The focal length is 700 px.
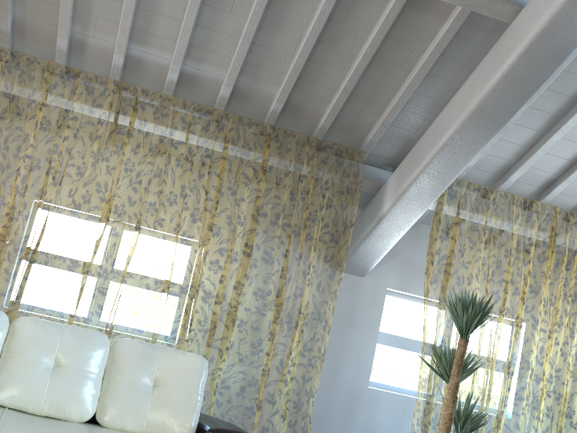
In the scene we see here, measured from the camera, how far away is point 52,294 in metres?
10.5

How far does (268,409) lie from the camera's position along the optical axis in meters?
10.3

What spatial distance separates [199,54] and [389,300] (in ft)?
10.0

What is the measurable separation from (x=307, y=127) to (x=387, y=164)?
0.82m

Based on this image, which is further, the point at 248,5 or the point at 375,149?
the point at 375,149

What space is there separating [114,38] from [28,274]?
10.7 meters

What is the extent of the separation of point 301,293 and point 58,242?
387 centimetres

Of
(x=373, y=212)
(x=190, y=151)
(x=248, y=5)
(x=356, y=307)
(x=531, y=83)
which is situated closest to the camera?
(x=531, y=83)

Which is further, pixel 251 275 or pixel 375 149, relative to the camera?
pixel 251 275

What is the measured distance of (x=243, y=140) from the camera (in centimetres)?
1126

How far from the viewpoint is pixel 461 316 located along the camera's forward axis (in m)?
4.62

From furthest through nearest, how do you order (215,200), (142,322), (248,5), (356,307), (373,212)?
(215,200), (142,322), (356,307), (373,212), (248,5)

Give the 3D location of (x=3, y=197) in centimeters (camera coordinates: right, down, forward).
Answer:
(-454, -30, 1088)

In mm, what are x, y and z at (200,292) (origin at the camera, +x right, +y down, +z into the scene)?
(-1354, 1171, 10648)

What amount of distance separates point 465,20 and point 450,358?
7.52 feet

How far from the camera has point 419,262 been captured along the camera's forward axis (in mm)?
6733

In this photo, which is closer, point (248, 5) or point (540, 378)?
point (248, 5)

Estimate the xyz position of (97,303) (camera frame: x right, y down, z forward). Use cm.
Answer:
(-295, 134, 1068)

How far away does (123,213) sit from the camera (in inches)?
433

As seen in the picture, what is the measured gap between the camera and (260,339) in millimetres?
10965

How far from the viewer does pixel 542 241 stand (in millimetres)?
12642

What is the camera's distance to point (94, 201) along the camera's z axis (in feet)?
36.2

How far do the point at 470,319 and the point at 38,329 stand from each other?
2714 millimetres
